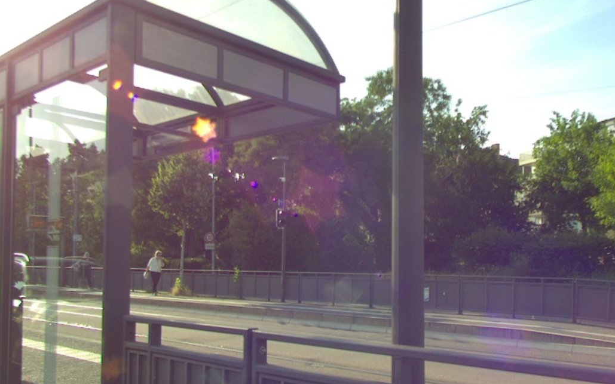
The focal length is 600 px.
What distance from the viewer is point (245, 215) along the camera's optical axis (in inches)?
1295

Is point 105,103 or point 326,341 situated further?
point 326,341

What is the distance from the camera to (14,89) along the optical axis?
399 cm

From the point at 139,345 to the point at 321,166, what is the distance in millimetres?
18998

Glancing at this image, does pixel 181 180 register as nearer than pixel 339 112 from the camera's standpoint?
No

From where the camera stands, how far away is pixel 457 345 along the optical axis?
11.1m

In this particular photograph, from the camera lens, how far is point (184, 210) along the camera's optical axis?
21.9 metres

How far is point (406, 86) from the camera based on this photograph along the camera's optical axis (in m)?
2.03

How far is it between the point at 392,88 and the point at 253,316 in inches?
563

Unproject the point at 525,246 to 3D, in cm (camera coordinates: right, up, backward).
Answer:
(894, -217, -2394)

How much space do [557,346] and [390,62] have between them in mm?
9595

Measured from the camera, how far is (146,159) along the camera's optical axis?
629 cm

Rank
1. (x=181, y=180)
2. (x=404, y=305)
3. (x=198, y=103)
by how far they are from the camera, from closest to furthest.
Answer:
(x=198, y=103) < (x=404, y=305) < (x=181, y=180)

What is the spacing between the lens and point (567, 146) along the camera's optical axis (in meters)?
31.9

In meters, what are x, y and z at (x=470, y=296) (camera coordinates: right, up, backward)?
(4.05, -2.53, -14.48)

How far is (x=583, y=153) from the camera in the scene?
97.1ft

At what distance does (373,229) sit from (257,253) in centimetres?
681

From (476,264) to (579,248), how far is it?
4.89 meters

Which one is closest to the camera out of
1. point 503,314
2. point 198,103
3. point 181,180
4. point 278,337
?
point 198,103

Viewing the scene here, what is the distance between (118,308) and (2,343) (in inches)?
472

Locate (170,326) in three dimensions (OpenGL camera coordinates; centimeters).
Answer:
(-337, -324, -1465)

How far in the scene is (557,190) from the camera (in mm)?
29806

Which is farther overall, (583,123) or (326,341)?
(583,123)
